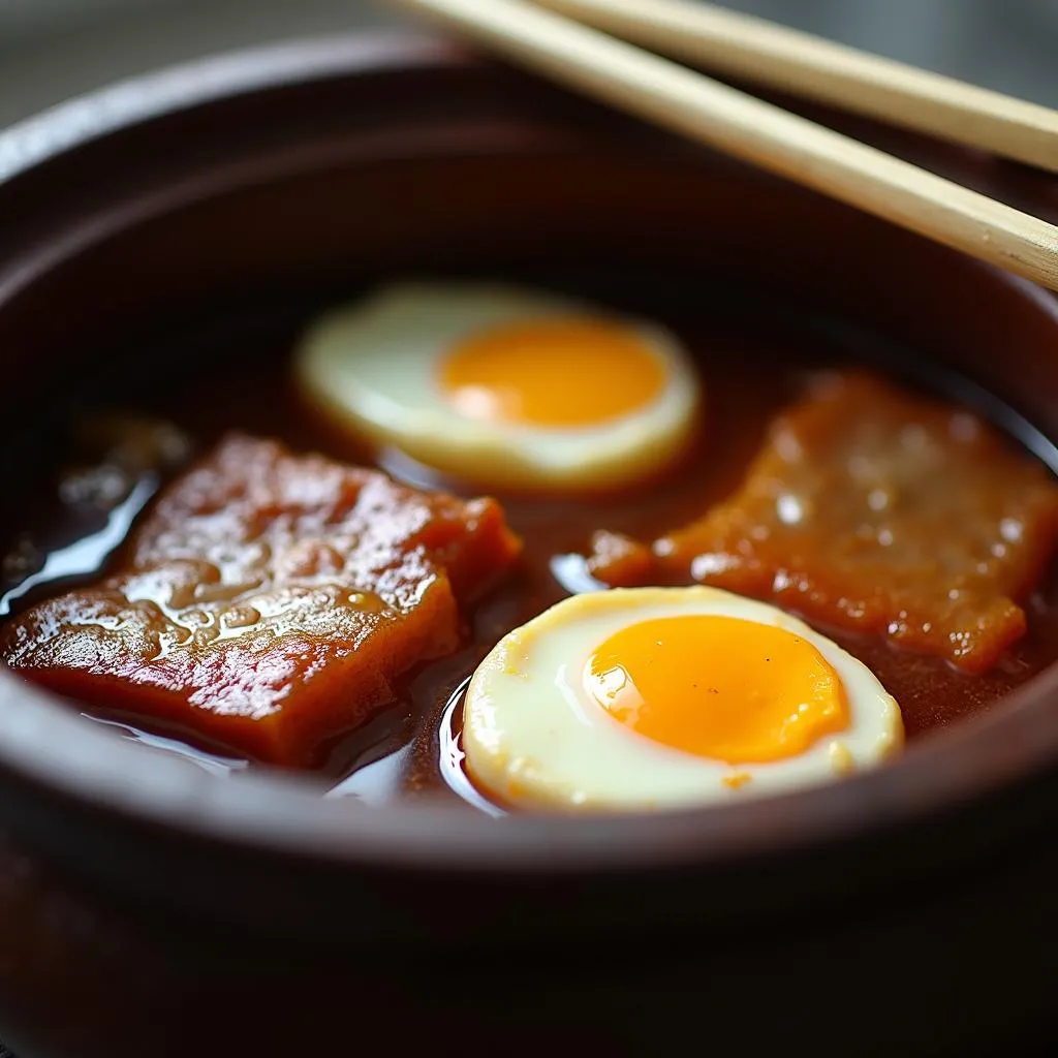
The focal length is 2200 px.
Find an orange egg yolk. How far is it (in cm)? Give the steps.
Position in the image: (717, 687)
Edge pixels: (586, 667), (846, 708)
Apparent size = √((846 - 586)² + (708 - 667)²) = 263 px
Physical size ≈ 3.9 cm
Depth = focal length · physical size / apparent size = 2200 · 3.9 / 263 = 32.6 cm
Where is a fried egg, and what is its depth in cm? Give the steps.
Position in the image: (668, 704)
Edge pixels: (466, 710), (894, 701)
Apparent size = √((894 - 466)² + (710 - 701)²) = 428 px
Physical size ≈ 6.4 cm
Depth = focal length · physical size / apparent size = 2200 · 6.4 / 428 = 32.9 cm
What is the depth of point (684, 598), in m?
0.35
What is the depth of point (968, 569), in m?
0.37
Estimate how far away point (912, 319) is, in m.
0.42
